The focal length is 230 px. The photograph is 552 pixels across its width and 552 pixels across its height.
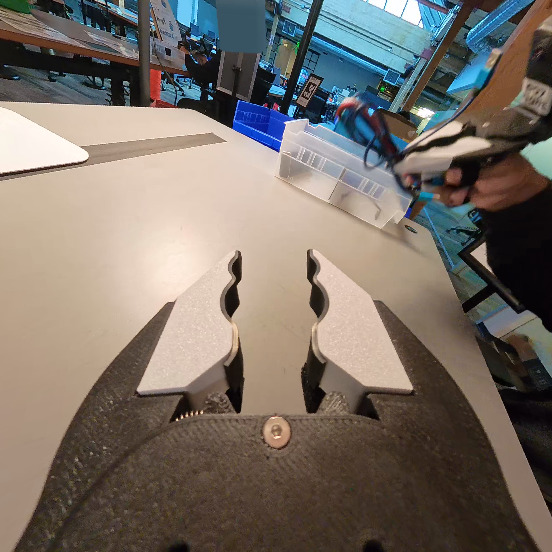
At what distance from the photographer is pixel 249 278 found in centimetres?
25.4

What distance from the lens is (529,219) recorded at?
0.322 metres

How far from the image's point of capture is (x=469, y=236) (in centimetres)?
400.2

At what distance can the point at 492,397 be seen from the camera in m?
0.252

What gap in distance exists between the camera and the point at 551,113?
0.248 m

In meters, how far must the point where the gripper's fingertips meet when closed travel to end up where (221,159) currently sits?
0.402

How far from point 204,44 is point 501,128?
3.379 meters

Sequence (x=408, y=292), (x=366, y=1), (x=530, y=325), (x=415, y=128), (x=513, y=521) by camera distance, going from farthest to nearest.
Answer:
(x=366, y=1) → (x=530, y=325) → (x=415, y=128) → (x=408, y=292) → (x=513, y=521)

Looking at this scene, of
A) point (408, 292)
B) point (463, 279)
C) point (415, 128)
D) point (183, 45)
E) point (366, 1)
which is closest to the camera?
point (408, 292)

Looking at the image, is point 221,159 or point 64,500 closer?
point 64,500

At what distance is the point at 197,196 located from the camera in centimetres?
33.7

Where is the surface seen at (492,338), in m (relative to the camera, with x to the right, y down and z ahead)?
(1.851, 0.532, 1.981)

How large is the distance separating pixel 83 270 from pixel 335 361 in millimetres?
216

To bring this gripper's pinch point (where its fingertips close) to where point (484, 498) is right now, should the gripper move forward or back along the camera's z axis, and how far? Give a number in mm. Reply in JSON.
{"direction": "back", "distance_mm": 108}

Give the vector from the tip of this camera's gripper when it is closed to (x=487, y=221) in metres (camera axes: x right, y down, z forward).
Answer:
(0.331, -0.069, 0.210)

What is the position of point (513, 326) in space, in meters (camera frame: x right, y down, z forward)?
(1.895, 0.402, 1.847)

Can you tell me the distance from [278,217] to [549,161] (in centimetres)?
367.5

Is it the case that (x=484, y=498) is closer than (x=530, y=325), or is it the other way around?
(x=484, y=498)

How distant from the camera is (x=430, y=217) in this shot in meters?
4.347

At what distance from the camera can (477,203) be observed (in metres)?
0.334

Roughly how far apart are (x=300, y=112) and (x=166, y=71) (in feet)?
8.645

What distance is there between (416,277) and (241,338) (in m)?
0.340

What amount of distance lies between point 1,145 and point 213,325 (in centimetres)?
37.4

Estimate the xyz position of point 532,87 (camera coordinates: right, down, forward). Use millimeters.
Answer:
(276, -203, 250)

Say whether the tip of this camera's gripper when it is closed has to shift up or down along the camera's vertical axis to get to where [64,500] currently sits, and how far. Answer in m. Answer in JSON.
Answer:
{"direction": "down", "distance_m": 0.059}

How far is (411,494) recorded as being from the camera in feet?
0.138

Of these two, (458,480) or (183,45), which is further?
(183,45)
